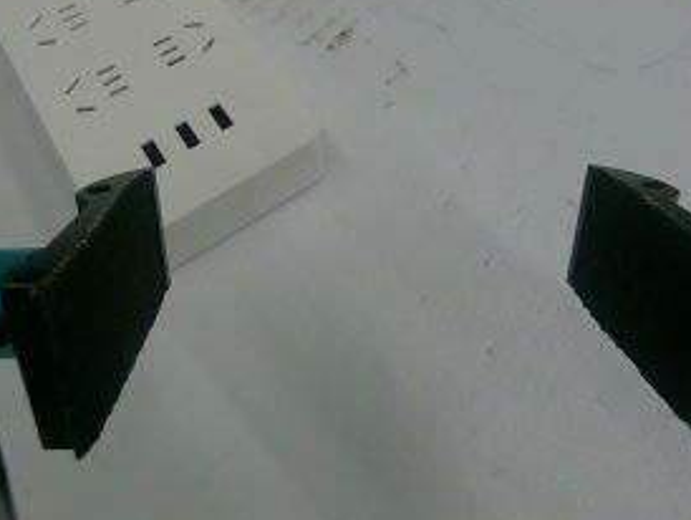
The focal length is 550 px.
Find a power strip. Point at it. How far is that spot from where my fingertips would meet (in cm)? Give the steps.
Where the fingertips would meet: pixel (368, 261), depth ≈ 11.2 cm
Power strip: pixel (157, 87), depth ≈ 21.0 cm
Ahead = object depth − fingertip depth = 21.0 − 11.2 = 9.8 cm
Right of the fingertips ≈ -7.3 cm
Down from the fingertips ≈ -6.1 cm
Total distance = √(ahead² + right² + down²) = √(9.8² + (-7.3)² + (-6.1)²) = 13.7 cm
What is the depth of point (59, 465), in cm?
18.1
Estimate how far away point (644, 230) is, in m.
0.089
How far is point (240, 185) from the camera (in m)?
0.191
